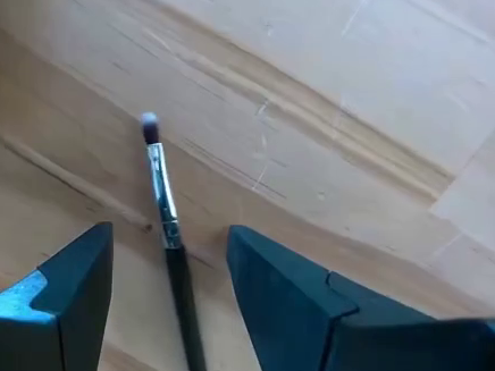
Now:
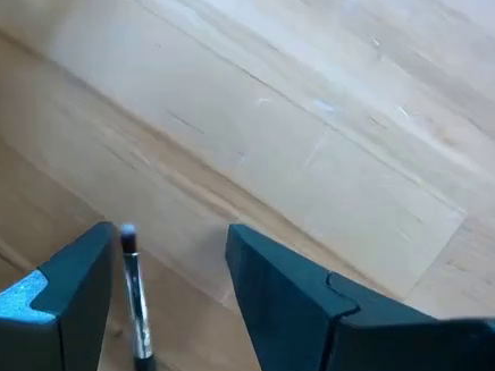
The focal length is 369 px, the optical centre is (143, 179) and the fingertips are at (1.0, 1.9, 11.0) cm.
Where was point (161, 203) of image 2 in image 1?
[184, 91]
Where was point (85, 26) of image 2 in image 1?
out of view
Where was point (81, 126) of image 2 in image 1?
[92, 13]
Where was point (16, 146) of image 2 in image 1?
[26, 42]
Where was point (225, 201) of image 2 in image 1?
[253, 81]
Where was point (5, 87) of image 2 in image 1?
out of view
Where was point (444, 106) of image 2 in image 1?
out of view
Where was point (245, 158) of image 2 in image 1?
[272, 30]
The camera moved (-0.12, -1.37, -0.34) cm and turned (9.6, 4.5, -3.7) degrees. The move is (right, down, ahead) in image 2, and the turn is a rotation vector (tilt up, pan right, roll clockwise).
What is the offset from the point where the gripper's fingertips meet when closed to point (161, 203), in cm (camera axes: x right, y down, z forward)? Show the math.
Same point in image 1: (184, 91)
Lens distortion: small
With the camera's turn undone = (184, 91) rotated by (-9.6, -4.5, 3.7) degrees = (158, 157)
Parallax in y = 157 - 203 = -46 px
Pixels from centre = 157 - 179 = -22 px
Depth = (focal length * move down - pixels from centre * move ahead) / parallax = (369 * (-1.37) - (-22) * (-0.34)) / (-46) = (-505.53 - 7.48) / (-46) = -513.01 / (-46) = 11.2 cm
Right of the camera = (x - centre x) * depth / focal length = (161 - 143) * 11.2 / 369 = 0.5 cm
Down from the camera = (y - centre y) * depth / focal length = (203 - 179) * 11.2 / 369 = 0.7 cm
From the fingertips = (right, down, depth) - fingertips = (0.5, 0.7, 11.2) - (1.0, 1.9, 11.0) = (-0.5, -1.2, 0.2) cm
Is that point where the fingertips would close? maybe
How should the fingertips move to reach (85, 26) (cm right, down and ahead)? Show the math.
Same point in image 1: out of view, so can't triangulate
Depth ~ 10.4 cm
Right of the camera = (x - centre x) * depth / focal length = (85 - 143) * 10.4 / 369 = -1.6 cm
Down from the camera = (y - centre y) * depth / focal length = (26 - 179) * 10.4 / 369 = -4.3 cm
From the fingertips = (right, down, depth) - fingertips = (-1.6, -4.3, 10.4) - (1.0, 1.9, 11.0) = (-2.6, -6.2, -0.6) cm
Is that point where the fingertips would close? no
